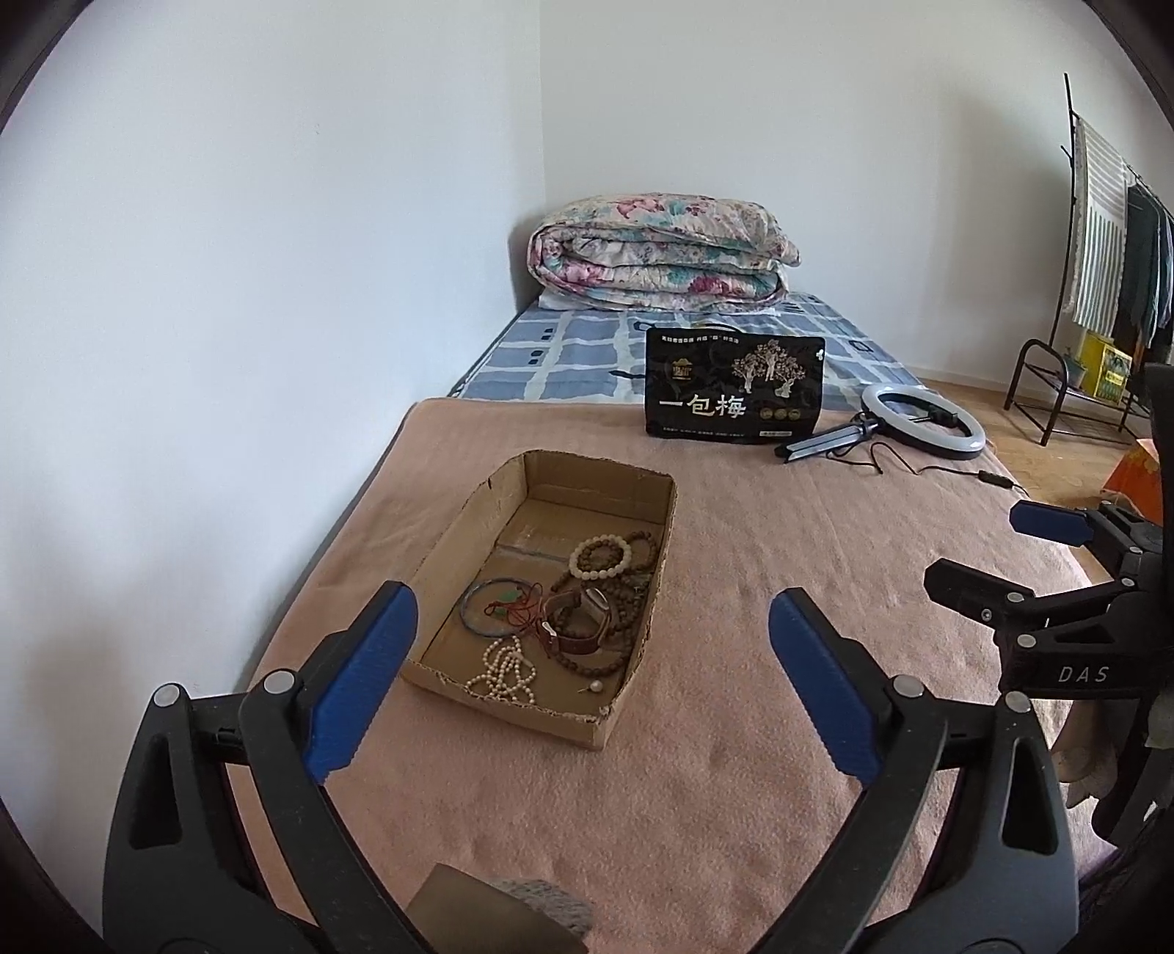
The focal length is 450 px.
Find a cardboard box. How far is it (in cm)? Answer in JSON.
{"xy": [544, 501], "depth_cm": 48.4}
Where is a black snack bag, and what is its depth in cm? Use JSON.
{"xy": [715, 382], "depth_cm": 55.3}
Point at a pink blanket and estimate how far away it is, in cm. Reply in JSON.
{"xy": [690, 829], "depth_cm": 21.2}
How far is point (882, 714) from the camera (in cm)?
6.1
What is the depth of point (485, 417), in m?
0.64
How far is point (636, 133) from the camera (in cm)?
128.2
